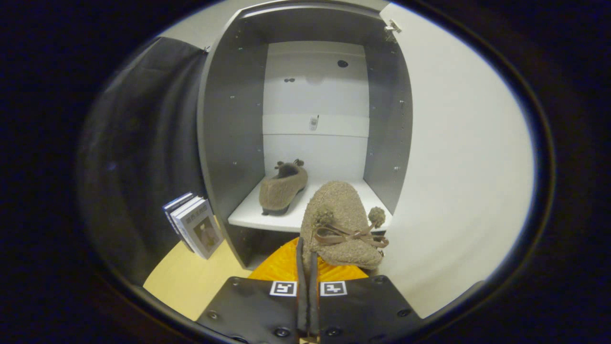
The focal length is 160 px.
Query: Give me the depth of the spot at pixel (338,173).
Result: 524 mm
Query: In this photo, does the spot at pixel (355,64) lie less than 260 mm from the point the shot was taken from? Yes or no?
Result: no
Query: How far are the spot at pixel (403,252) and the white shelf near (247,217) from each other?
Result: 300 mm
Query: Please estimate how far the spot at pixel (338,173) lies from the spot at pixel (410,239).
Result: 359 mm
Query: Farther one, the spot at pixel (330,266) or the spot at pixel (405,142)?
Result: the spot at pixel (405,142)
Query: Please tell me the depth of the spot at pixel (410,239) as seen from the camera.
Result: 198 mm
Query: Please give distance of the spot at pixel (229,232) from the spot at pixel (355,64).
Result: 658 mm
